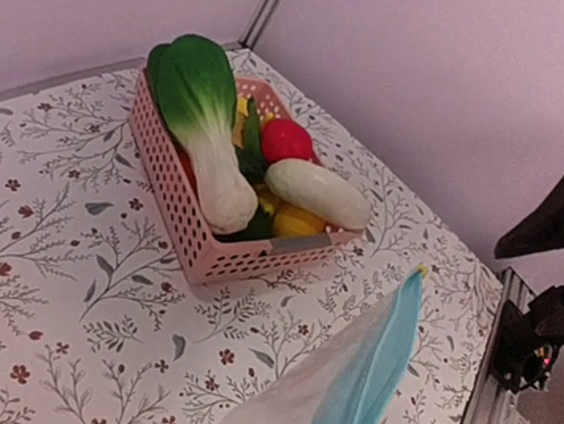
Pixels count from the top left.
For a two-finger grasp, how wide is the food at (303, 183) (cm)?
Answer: About 5.1 centimetres, judging by the image.
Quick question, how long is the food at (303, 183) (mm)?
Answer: Approximately 124 millimetres.
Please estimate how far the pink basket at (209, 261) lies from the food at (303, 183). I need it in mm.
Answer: roughly 139 millimetres
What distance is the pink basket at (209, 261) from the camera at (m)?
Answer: Its depth is about 0.436 metres.
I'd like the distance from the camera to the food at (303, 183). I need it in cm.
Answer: I'd say 49.2 centimetres.
